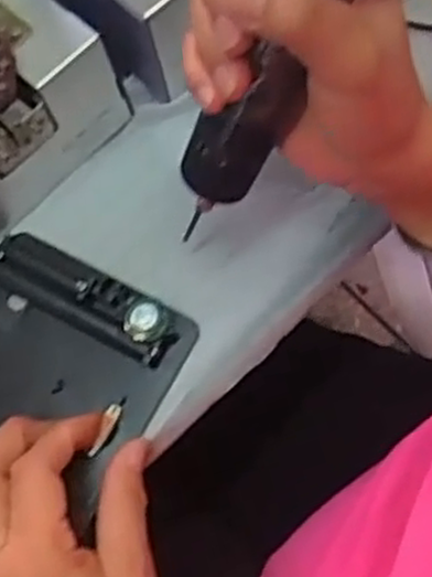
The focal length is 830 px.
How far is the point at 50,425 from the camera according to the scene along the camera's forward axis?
39.2cm

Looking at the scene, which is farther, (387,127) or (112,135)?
(112,135)

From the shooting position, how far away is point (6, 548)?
0.355 m

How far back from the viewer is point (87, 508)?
400 millimetres

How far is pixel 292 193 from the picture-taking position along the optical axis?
43.4 centimetres

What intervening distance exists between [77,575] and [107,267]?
0.153 m

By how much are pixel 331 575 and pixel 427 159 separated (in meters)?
0.189

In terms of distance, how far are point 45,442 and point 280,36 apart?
20.4 cm

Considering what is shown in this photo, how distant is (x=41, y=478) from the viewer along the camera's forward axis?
0.363 meters

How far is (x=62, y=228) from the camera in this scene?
443 millimetres

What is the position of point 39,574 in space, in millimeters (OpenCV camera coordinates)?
(-70, 114, 347)

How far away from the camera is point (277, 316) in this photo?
42.1 centimetres

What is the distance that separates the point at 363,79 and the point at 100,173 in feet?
0.645

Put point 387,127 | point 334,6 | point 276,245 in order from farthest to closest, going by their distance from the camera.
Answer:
point 276,245 > point 387,127 > point 334,6

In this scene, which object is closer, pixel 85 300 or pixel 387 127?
pixel 387 127

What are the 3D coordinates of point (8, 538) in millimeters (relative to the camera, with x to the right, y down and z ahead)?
(-84, 102, 355)

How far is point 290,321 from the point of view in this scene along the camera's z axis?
419 millimetres

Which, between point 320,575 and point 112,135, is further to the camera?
point 112,135

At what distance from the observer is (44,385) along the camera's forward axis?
0.424 metres

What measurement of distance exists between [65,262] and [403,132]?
191mm

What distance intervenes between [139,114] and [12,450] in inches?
7.35

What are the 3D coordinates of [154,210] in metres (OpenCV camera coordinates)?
(-0.032, -0.042, 0.443)

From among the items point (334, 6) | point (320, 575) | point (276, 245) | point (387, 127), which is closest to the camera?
point (334, 6)
